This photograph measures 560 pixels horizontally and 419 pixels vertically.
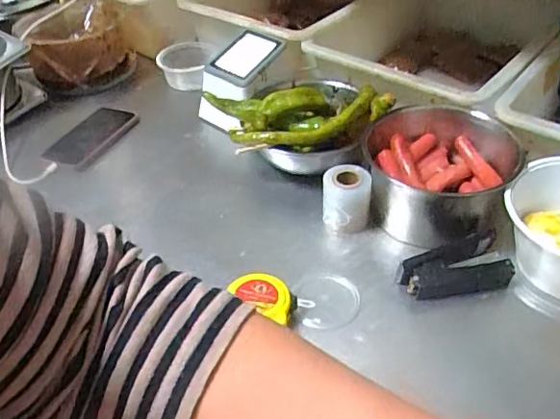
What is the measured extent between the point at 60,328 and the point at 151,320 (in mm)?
39

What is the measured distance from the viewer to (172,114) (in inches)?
33.87

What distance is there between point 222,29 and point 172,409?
30.17 inches

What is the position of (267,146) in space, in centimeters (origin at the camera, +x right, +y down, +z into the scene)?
(-1.5, -7.7, 65.7)

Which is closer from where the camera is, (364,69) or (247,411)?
(247,411)

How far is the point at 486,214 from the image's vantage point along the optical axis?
57.1cm

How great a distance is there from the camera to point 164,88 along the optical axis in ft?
3.008

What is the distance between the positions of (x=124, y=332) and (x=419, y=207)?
41.0cm

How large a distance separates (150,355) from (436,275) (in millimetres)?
386

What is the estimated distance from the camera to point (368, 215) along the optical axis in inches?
24.86

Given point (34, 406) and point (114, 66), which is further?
point (114, 66)

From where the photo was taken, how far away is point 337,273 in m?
0.592

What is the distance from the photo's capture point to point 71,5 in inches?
36.46

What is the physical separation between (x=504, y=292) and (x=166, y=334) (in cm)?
43.3

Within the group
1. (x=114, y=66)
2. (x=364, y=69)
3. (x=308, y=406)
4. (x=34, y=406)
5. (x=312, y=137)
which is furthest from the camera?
(x=114, y=66)

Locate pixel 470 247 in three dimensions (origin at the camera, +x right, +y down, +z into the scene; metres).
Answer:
(0.206, 0.041, 0.583)

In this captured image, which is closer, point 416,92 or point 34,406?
point 34,406

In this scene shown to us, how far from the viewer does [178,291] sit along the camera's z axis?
0.251m

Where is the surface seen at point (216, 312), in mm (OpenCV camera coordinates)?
(-29, 47, 246)

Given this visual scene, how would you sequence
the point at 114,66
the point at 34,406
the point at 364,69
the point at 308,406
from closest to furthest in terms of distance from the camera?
the point at 308,406
the point at 34,406
the point at 364,69
the point at 114,66

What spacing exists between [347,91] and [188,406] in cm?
62.6

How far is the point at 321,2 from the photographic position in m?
1.006

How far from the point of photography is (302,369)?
23.1 centimetres
